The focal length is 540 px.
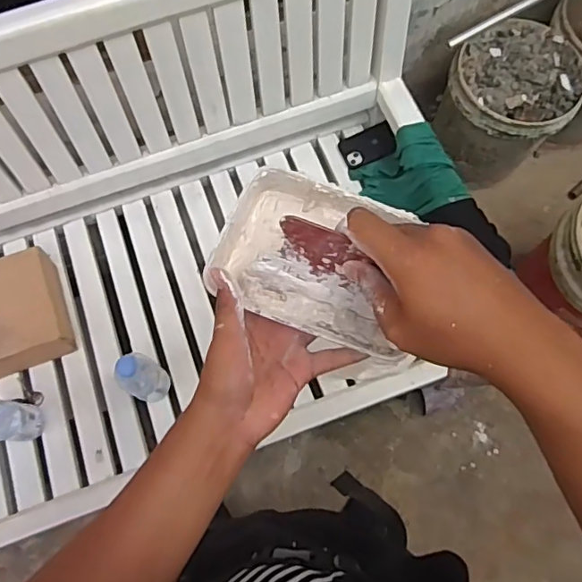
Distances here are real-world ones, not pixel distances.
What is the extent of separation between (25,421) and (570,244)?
1.167 metres

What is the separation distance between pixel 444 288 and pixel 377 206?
13.6cm

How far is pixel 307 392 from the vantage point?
1.080 m

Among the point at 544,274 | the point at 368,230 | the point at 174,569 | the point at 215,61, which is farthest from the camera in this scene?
the point at 544,274

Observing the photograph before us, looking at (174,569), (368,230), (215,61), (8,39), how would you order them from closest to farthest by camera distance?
(368,230) → (174,569) → (8,39) → (215,61)

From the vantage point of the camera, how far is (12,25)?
76.7 centimetres

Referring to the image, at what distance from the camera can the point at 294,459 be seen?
1.453 meters

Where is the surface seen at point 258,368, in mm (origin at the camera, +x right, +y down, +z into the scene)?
(-27, 62, 441)

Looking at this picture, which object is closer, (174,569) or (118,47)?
(174,569)

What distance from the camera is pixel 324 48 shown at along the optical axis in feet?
3.381

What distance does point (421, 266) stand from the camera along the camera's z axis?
314 millimetres

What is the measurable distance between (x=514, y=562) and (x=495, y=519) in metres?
0.095

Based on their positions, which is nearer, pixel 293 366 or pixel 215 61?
pixel 293 366

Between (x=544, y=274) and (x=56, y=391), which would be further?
(x=544, y=274)

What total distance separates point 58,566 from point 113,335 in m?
0.755

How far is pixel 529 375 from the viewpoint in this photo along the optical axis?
1.003 ft

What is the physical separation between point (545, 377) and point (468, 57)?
131.0cm

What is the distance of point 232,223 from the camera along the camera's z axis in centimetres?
42.3

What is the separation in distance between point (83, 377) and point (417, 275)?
3.110 ft

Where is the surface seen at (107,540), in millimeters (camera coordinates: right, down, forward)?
(-134, 180, 399)

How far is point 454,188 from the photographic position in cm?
105.7

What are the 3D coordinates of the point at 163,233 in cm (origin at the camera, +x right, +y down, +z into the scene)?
(-29.6, -13.3, 122.9)

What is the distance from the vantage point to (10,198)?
104.7 centimetres
